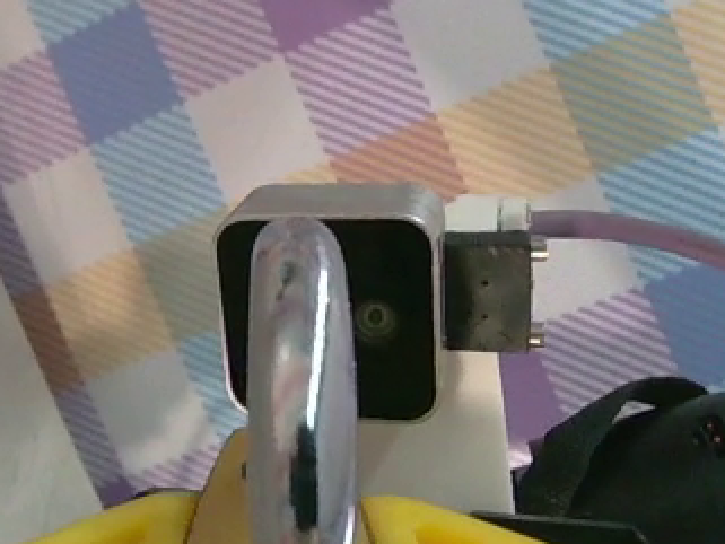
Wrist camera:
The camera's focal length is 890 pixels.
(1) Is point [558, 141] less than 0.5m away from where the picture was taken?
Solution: no
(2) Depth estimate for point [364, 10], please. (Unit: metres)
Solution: 0.656m
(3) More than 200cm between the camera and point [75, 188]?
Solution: no
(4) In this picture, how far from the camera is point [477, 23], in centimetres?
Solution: 65.0cm
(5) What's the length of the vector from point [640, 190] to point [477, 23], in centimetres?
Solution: 16.9cm
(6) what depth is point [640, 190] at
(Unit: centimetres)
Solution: 66.1cm
